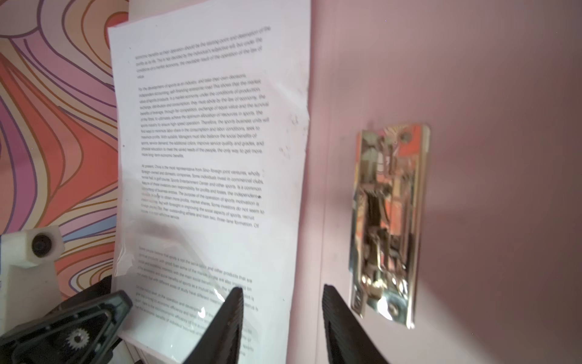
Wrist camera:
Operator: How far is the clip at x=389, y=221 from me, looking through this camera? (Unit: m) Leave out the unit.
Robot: 0.117
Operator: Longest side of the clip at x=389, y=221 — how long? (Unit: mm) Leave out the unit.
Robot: 104
